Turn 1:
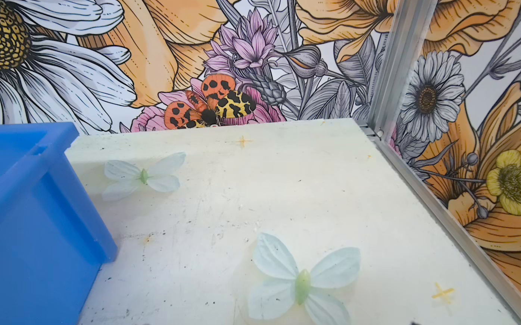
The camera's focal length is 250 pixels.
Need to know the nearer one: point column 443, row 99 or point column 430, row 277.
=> Closer: point column 430, row 277
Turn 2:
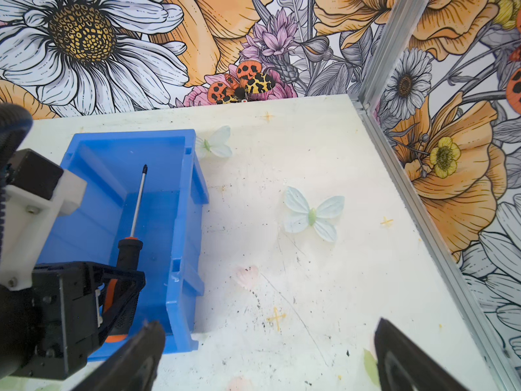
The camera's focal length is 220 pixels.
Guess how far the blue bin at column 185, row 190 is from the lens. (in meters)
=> Maybe 0.251m.
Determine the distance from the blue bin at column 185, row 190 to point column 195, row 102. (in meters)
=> About 0.336m, straight-line.
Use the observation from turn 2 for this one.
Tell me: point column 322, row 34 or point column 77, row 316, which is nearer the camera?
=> Going with point column 77, row 316.
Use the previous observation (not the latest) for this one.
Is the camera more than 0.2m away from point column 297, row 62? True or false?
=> True
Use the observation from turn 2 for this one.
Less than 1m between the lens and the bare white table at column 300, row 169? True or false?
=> True
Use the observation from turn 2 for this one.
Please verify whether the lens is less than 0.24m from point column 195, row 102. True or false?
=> False
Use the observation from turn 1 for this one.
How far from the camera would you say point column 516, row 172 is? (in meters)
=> Roughly 0.250m.
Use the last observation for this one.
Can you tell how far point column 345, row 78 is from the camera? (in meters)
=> The depth is 0.523m.
